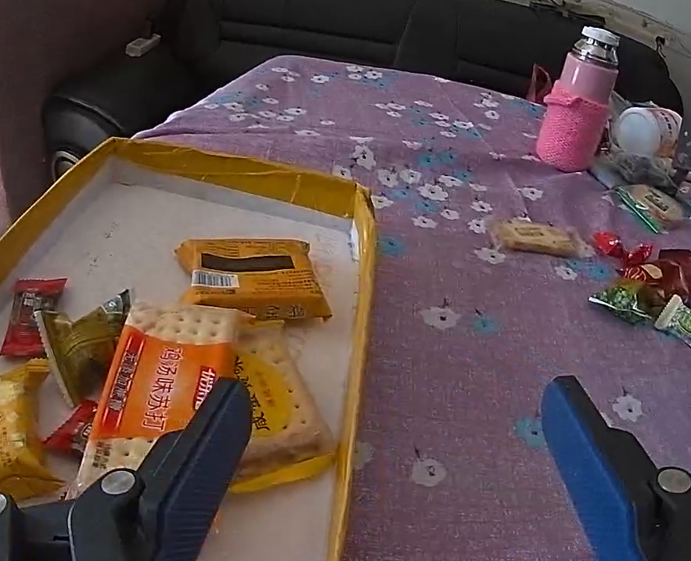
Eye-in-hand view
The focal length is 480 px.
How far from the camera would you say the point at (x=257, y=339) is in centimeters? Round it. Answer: 26
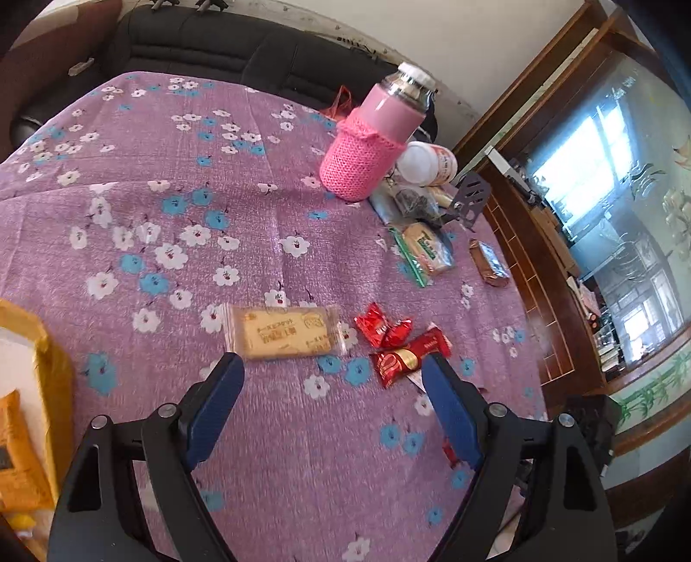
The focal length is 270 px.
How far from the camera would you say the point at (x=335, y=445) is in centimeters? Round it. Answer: 17
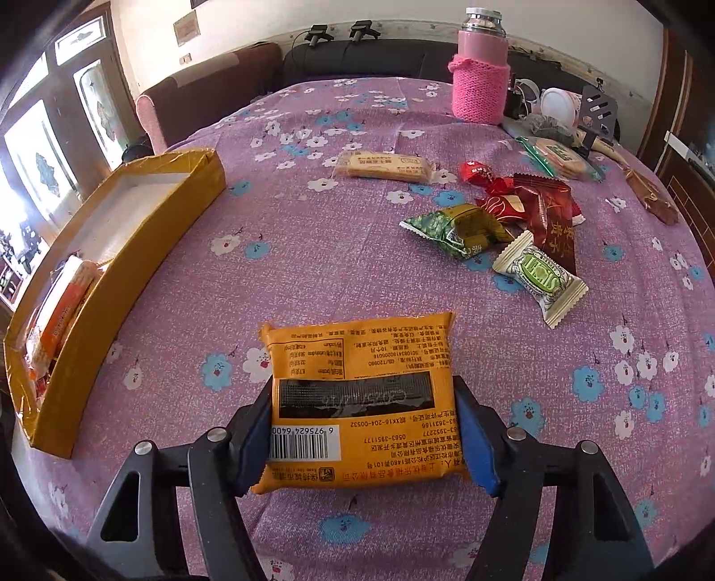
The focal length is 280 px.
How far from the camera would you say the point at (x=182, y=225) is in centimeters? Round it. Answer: 19
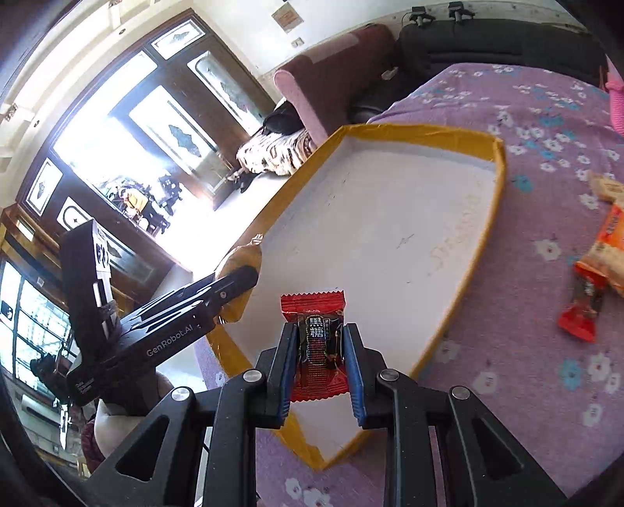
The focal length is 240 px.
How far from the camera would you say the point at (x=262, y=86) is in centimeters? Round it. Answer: 250
